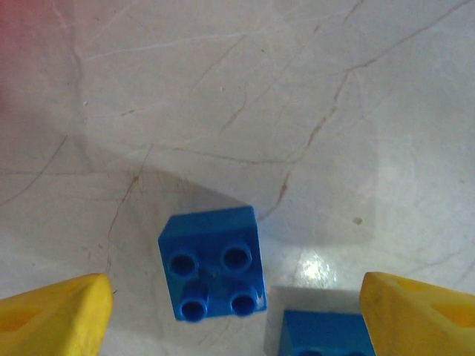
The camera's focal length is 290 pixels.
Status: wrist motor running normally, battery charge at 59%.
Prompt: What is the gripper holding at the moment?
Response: Nothing.

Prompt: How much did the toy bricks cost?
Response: Can't tell from the photo.

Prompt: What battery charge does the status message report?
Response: The battery charge is reported as 59%.

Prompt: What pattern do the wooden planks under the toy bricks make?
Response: None; it's a pale, veined, marble-like surface.

